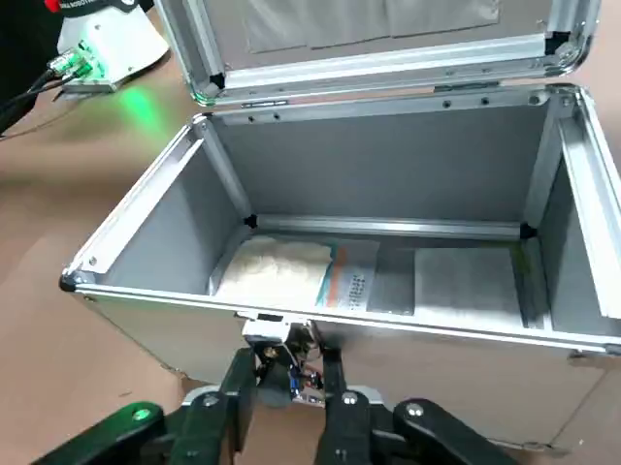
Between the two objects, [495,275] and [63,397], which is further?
[63,397]

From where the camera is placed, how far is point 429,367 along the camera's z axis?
0.473ft

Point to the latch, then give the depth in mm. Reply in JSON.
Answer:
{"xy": [280, 333], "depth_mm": 139}

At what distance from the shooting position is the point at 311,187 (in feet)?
0.987

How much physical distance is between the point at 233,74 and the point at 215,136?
1.91 inches

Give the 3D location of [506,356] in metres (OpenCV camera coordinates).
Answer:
(0.065, 0.041, 0.125)

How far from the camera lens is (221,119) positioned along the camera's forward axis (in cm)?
27.1

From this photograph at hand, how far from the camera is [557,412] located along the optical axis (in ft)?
0.491

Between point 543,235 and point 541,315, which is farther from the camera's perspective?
point 543,235

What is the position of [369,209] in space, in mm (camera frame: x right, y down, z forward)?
(46, -20, 304)

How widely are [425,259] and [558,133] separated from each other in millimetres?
119

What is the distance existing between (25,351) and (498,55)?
0.433m

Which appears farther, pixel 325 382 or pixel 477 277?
pixel 477 277

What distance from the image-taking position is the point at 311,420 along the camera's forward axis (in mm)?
234

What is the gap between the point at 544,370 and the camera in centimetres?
12.8

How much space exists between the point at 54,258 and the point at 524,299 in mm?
449

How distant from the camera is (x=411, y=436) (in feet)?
0.316

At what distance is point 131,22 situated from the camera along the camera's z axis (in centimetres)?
66.1
